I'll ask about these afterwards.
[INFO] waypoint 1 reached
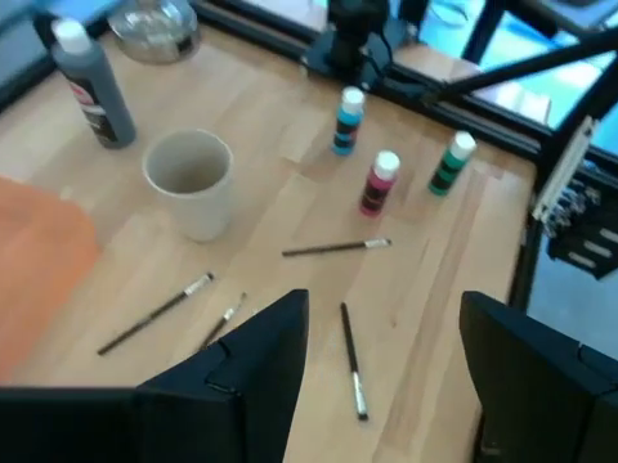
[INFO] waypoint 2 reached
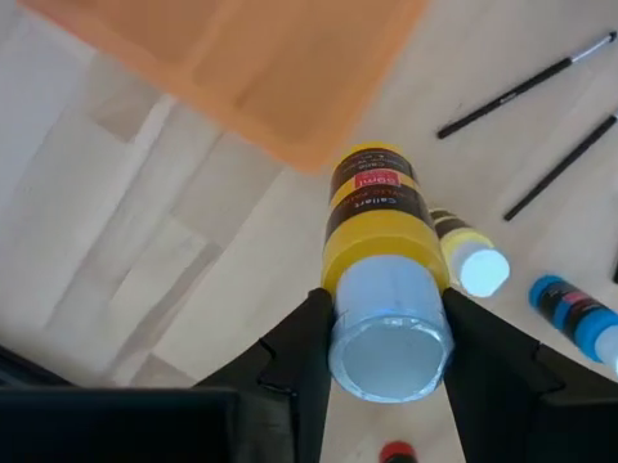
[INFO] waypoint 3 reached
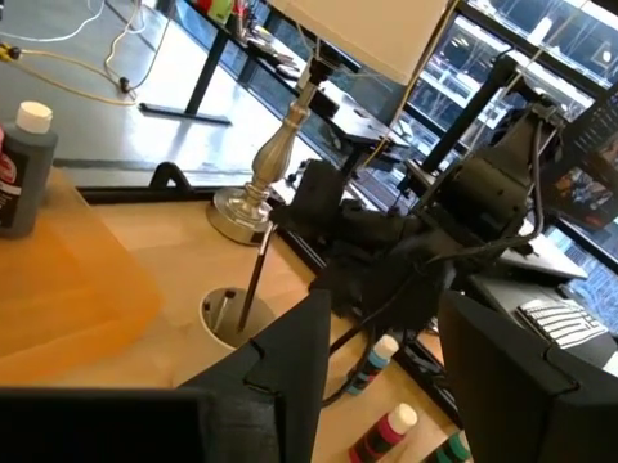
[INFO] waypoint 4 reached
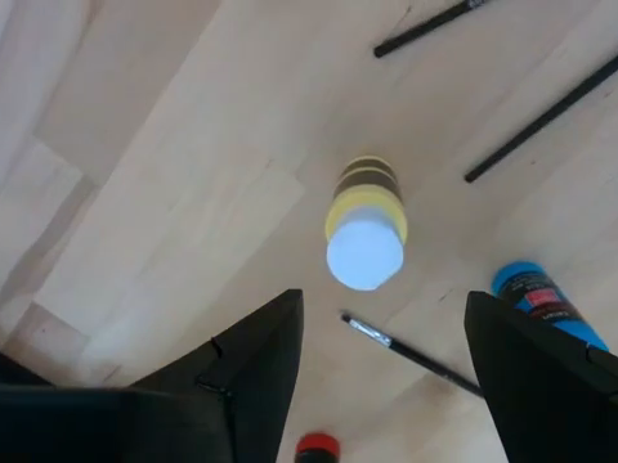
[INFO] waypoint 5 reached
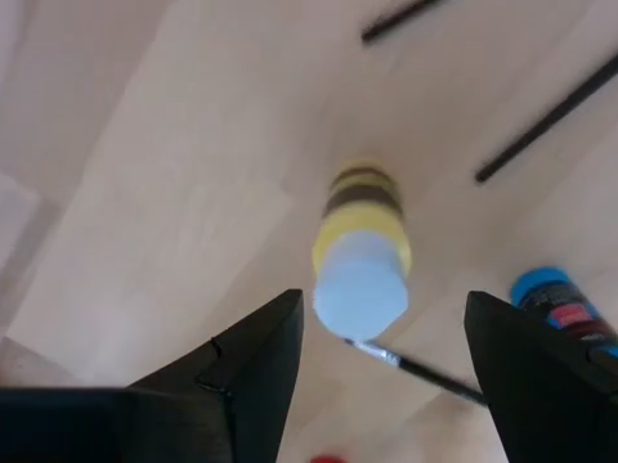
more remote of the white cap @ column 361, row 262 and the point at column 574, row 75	the point at column 574, row 75
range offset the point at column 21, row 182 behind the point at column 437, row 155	0.036 m
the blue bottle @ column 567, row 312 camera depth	0.173 m
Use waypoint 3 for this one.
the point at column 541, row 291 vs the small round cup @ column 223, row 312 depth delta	0.709 m
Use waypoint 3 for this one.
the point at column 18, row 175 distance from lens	0.469 m
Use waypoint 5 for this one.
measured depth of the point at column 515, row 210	0.197 m
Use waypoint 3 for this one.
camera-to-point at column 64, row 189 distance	0.540 m
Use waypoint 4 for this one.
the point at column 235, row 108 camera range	0.231 m
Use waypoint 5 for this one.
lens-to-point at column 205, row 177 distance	0.213 m
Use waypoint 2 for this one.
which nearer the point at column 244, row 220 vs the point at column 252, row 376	the point at column 252, row 376
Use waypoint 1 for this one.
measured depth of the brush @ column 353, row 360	0.461 m
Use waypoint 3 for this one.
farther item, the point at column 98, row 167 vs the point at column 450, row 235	the point at column 98, row 167
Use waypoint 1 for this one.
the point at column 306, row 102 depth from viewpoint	0.661 m
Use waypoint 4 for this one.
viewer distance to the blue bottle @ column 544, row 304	0.195 m
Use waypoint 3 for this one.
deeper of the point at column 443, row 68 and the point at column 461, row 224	the point at column 443, row 68
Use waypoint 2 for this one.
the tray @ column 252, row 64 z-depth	0.284 m
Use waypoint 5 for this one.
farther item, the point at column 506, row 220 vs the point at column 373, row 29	the point at column 506, row 220
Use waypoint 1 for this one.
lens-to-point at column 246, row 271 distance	0.509 m
